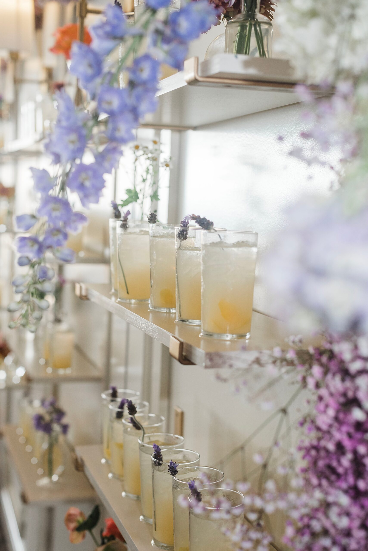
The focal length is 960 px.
depth of the orange poppy flower near (67, 39) relative to the white floating shelf near (185, 331), how much more
Use mm. Just the number.
Answer:
734
I wonder if the lavender sprig garnish near (124, 227) is further away from the camera than the clear glass tumbler near (227, 282). (yes/no)
Answer:
Yes.
What is the depth value of pixel (359, 459)? Use mm. Just the number.
Answer:
858
Pixel (143, 85) or pixel (137, 242): which one is nearer the camera?
Answer:
pixel (143, 85)
Depth reading at pixel (207, 139)? Use mm. Just the number.
Answer:
1438
Compute the norm of the vector from the clear glass tumbler near (227, 282) to the white floating shelf near (185, 331). Use mm. Just the number.
Answer:
86
